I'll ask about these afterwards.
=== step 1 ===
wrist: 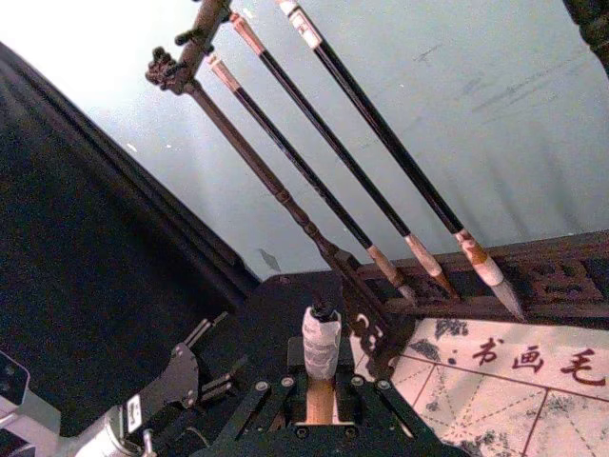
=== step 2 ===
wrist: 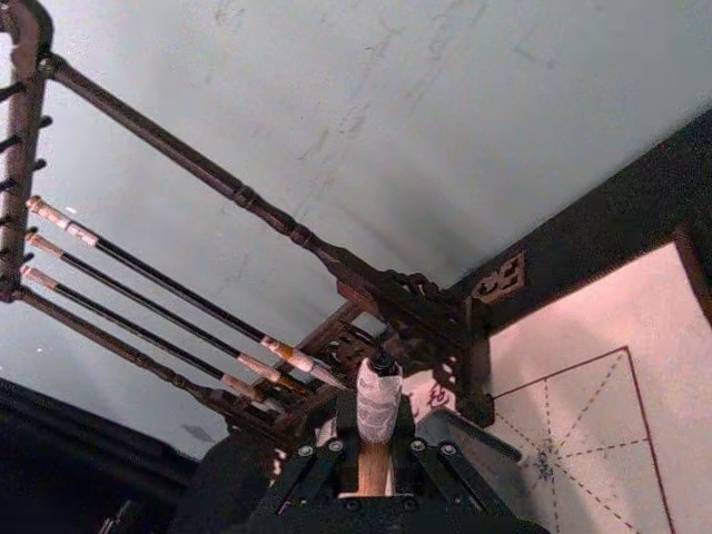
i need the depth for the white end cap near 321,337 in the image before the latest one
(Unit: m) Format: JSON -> {"result_m": 0.128}
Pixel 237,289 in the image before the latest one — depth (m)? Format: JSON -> {"result_m": 0.954}
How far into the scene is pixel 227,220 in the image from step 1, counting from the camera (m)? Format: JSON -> {"result_m": 0.834}
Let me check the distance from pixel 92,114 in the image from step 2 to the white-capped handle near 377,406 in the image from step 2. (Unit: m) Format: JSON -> {"result_m": 0.382}
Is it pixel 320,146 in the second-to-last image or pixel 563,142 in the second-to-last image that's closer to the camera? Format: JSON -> {"result": "pixel 563,142 in the second-to-last image"}
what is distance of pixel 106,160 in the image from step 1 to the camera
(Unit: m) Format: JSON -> {"result_m": 0.892}
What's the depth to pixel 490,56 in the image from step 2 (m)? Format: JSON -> {"result_m": 0.280}
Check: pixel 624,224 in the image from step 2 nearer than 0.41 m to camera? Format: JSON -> {"result": true}
